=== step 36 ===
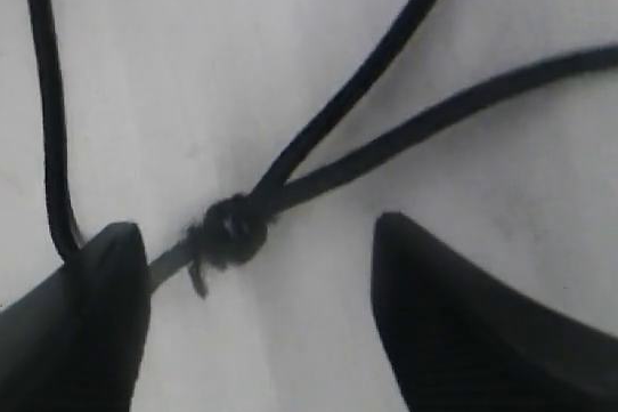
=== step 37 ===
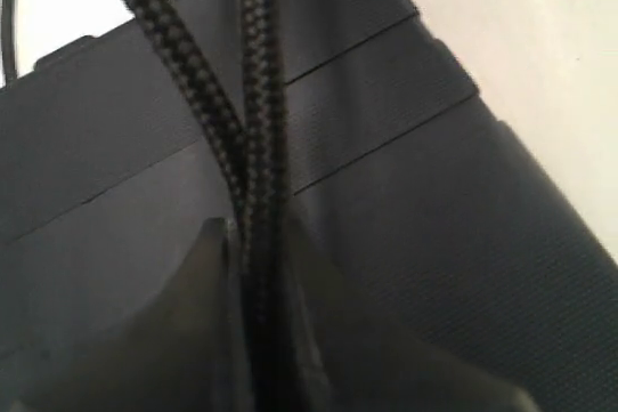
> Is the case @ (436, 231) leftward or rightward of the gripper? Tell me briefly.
From what I can see, right.
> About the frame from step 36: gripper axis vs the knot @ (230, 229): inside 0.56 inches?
Nope.
